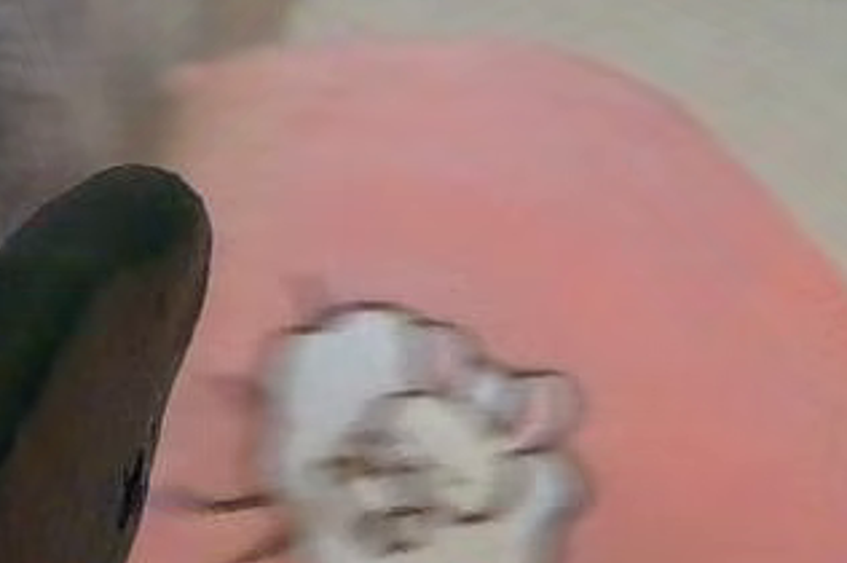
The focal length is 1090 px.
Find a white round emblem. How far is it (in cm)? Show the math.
Pixel: (398, 465)
Edges: (260, 418), (564, 544)
Size in the image = √((564 - 260)² + (544 - 418)²) = 329 px
True size ≈ 7.1 cm
Distance = focal length · true size / size in the image = 1090 · 7.1 / 329 = 23.5 cm
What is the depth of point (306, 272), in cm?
28.3
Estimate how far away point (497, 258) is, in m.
0.306
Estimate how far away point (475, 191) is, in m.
0.344
